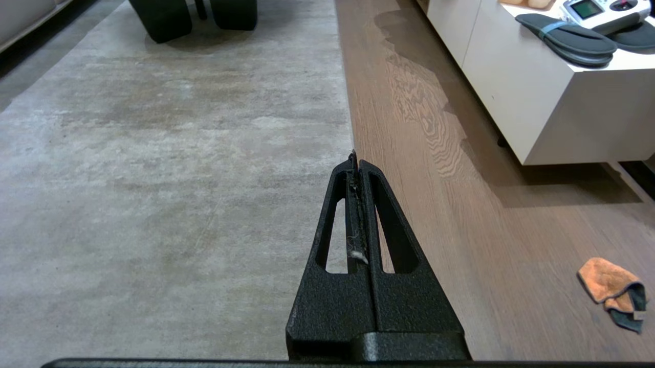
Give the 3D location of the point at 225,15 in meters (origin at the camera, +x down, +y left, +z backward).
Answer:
(-0.948, 0.555, -1.792)

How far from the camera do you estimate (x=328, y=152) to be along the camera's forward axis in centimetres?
114.7

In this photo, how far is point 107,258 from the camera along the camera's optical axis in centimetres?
87.1

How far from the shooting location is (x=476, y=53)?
1.189 meters

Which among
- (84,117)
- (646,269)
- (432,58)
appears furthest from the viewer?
(432,58)

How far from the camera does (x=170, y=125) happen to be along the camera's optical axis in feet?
4.102

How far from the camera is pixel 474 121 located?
125.5 centimetres

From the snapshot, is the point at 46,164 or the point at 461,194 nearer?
the point at 461,194

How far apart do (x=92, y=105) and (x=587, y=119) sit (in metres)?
1.726

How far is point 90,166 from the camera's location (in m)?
1.107

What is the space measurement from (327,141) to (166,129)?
611mm

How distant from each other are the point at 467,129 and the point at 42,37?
7.329ft

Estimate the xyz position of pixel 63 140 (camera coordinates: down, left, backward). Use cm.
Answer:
(-17.7, 96.9, -119.9)

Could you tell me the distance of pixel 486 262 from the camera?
85.0cm

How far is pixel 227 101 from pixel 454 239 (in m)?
1.016

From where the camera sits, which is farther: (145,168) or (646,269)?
(145,168)

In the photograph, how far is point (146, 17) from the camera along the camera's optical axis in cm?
159.4

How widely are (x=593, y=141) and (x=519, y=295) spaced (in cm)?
48.0

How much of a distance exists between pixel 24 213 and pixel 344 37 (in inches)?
60.92

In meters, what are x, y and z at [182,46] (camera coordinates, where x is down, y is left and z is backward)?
(-0.742, 0.754, -1.703)

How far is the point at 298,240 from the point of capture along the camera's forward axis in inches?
35.53

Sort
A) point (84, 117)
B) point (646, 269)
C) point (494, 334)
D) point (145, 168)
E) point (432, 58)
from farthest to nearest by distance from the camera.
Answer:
point (432, 58), point (84, 117), point (145, 168), point (646, 269), point (494, 334)

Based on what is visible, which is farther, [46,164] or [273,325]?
[46,164]
